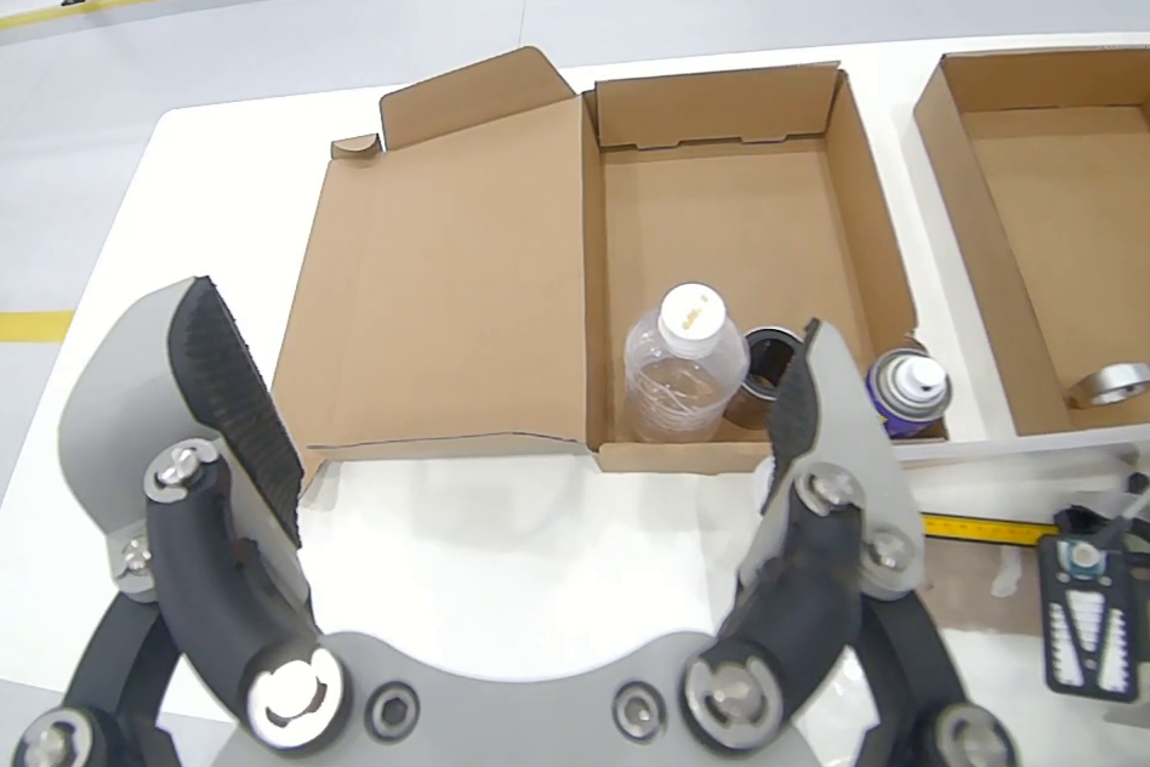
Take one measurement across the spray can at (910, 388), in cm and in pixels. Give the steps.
Physical span ≈ 4.7 cm
Edges: (893, 350), (928, 427)
Span in the image = √((928 - 893)² + (427 - 350)²) = 85 px
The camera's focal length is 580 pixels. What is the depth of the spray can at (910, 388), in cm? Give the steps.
Depth = focal length × physical span / span in the image = 580 × 4.7 / 85 = 32.1 cm
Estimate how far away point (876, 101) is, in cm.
53.2
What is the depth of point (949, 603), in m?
0.351
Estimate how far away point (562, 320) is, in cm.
41.5
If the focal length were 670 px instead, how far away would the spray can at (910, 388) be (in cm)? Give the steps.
Depth = focal length × physical span / span in the image = 670 × 4.7 / 85 = 37.0 cm
